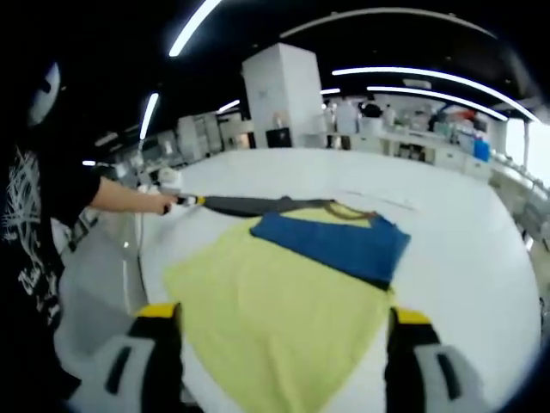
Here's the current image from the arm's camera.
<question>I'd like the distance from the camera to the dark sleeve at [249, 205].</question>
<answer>482 millimeters</answer>
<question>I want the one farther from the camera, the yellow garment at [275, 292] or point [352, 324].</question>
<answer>The yellow garment at [275, 292]</answer>
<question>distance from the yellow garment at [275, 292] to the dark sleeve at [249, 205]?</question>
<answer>288 millimeters</answer>
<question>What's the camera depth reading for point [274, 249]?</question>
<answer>324 millimeters</answer>
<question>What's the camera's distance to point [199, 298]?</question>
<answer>257 millimeters</answer>
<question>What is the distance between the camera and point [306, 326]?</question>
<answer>194 millimeters</answer>
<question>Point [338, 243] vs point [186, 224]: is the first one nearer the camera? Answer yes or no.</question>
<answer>Yes</answer>
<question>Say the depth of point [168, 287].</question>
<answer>284 millimeters</answer>
